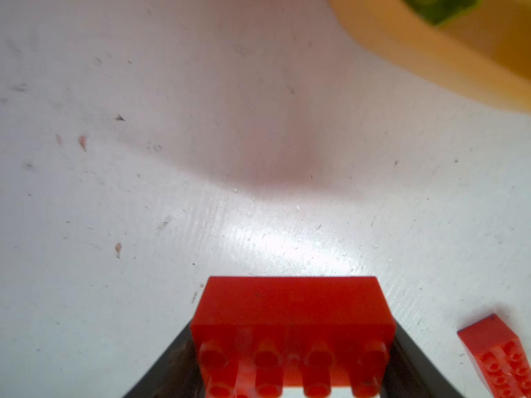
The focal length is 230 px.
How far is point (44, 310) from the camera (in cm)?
16.2
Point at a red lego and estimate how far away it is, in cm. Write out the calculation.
Location: (492, 343)
Endpoints: (482, 374), (523, 351)
Apparent span = √((523 - 482)² + (374 - 351)²) = 47 px
Physical span ≈ 3.2 cm
Distance from the camera = focal length × physical span / apparent span = 230 × 3.2 / 47 = 15.7 cm
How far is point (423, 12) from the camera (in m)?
0.093
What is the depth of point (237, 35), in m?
0.115
